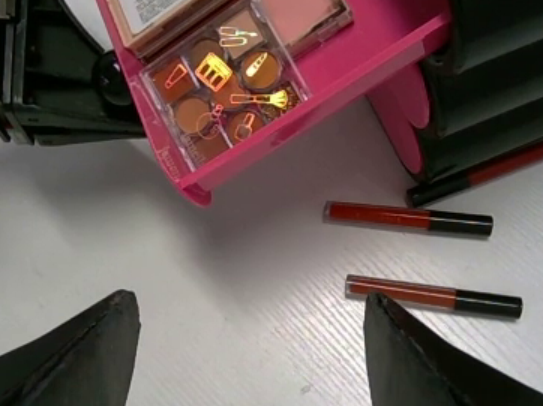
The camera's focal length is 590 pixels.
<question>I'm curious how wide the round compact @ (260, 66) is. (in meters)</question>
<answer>Close to 0.019 meters.</answer>
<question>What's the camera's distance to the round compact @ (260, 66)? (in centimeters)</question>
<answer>Roughly 28.2 centimeters.</answer>
